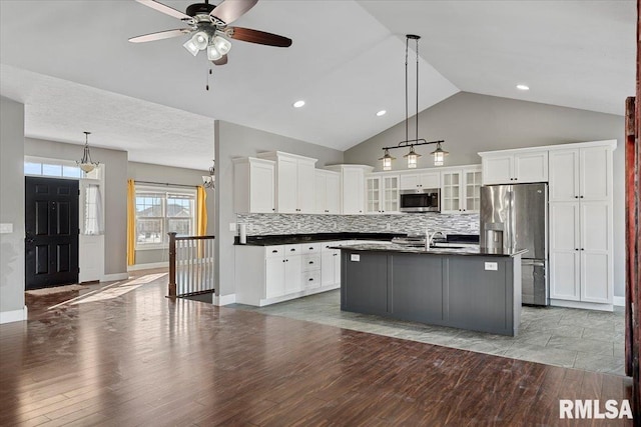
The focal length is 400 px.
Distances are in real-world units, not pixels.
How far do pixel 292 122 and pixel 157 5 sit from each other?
4.42 m

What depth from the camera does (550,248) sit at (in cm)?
600

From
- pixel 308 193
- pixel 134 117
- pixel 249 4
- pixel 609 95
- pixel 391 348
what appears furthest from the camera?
pixel 308 193

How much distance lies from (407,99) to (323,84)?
1912mm

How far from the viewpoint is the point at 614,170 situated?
5969mm

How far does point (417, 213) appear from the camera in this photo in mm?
7922

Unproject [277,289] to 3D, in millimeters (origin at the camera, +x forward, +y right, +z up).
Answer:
(6242, -656, -1174)

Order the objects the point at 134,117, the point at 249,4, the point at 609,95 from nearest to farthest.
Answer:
the point at 249,4 → the point at 609,95 → the point at 134,117

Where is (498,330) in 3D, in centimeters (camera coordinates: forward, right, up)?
(438, 192, -127)

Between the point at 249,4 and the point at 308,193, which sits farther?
the point at 308,193

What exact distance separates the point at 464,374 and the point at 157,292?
535 cm

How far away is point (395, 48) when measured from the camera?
18.4 ft

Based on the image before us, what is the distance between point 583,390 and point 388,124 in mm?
6272

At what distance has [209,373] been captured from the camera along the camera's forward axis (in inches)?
121

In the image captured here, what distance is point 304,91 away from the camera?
6.13 m

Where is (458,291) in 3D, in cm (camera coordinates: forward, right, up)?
(461, 157, -89)

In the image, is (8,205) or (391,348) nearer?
(391,348)

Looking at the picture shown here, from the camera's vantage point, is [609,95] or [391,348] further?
[609,95]

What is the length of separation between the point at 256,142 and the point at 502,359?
195 inches

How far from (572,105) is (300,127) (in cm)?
432

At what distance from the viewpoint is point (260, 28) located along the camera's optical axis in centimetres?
445

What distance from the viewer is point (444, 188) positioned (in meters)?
7.33

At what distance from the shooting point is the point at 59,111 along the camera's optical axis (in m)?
5.74
